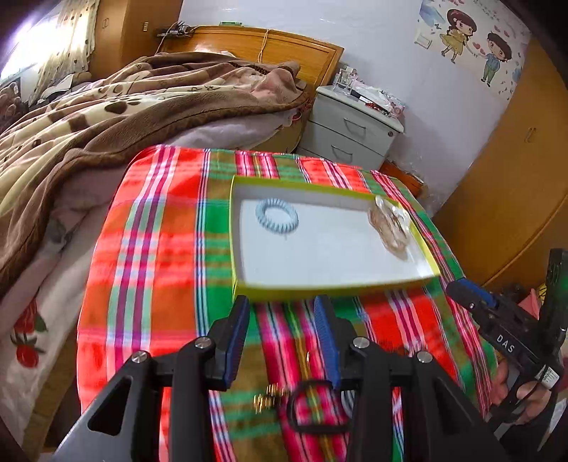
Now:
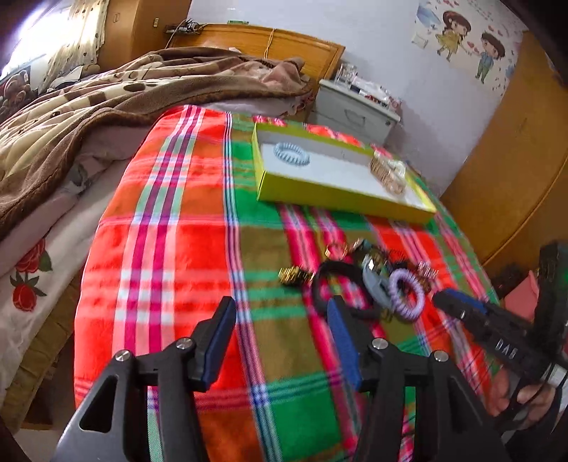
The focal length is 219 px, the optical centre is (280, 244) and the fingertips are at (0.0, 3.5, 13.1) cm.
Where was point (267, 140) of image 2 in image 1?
[249, 195]
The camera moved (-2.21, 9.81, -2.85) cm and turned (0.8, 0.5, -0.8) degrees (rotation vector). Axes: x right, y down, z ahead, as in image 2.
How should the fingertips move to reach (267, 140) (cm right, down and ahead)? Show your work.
Match in image 1: (249, 195)
Lens distortion: too large to triangulate
Depth by eye: about 30.4 cm
Right of the camera: about -2.0 cm
Down from the camera: about -15.7 cm
From the fingertips = (right, down, depth) - fingertips = (-2.0, -15.7, 30.4) - (0.0, 3.5, 13.1) = (-2.0, -19.2, 17.3) cm
Between the fingers? no
